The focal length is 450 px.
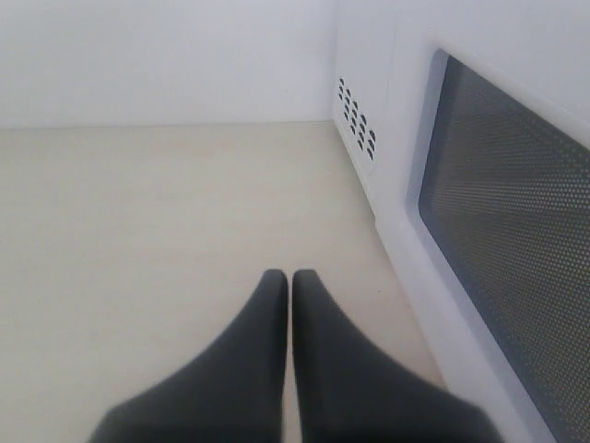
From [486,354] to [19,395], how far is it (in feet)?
0.957

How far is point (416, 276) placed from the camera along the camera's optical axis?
347 mm

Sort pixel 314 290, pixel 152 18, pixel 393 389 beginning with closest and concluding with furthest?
pixel 393 389 < pixel 314 290 < pixel 152 18

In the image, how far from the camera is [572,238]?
0.624 ft

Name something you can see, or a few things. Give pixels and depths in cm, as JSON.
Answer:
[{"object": "white wall", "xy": [167, 60], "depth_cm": 59.9}]

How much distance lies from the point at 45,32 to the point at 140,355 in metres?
0.440

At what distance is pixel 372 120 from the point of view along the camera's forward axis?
1.457ft

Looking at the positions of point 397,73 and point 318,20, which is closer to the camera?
point 397,73

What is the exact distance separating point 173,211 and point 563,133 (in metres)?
0.378

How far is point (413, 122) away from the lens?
1.109ft

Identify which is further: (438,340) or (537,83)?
(438,340)

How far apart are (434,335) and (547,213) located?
0.149 m

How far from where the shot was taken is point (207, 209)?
19.03 inches

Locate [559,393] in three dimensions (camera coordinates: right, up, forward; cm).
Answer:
(11.8, -8.5, 20.3)

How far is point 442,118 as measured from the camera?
0.305m

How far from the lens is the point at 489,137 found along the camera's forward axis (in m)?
0.247

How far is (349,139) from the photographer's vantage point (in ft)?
1.806

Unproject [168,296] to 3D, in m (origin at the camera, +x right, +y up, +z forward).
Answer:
(-0.103, -0.079, 0.375)
